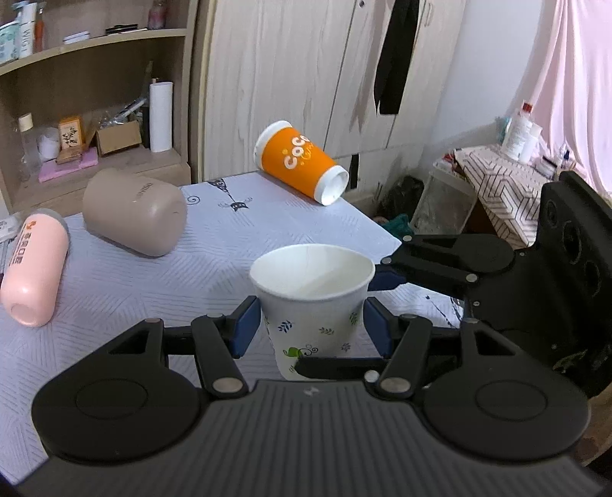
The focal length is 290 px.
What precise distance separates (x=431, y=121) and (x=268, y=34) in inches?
38.64

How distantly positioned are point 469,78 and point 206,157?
1.176 meters

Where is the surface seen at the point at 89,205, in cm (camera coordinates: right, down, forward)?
(-22.1, -3.0, 22.3)

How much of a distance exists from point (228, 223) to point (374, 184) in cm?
94.5

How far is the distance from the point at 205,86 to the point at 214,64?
0.169ft

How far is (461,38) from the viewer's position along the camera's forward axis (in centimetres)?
93.5

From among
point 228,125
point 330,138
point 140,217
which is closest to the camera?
point 140,217

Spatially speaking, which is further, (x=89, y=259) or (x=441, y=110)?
(x=441, y=110)

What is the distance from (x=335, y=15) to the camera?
557 mm

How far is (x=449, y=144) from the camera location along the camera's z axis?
1218mm

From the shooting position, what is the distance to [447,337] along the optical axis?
84 mm

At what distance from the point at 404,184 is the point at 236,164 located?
2.917ft

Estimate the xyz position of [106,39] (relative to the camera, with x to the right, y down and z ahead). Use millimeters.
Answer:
(-393, -381, 345)

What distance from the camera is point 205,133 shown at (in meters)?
0.571

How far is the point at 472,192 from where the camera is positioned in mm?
870

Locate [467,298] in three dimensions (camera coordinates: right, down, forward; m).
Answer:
(0.092, 0.037, 0.144)

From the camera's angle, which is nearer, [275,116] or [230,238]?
[230,238]

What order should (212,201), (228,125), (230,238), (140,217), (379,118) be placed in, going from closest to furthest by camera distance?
(140,217) < (230,238) < (212,201) < (228,125) < (379,118)

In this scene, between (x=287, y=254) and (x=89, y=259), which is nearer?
(x=287, y=254)

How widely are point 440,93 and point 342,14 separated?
762mm

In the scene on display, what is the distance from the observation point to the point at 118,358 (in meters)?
0.060

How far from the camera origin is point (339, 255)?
17.7 centimetres

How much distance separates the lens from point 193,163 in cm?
64.0
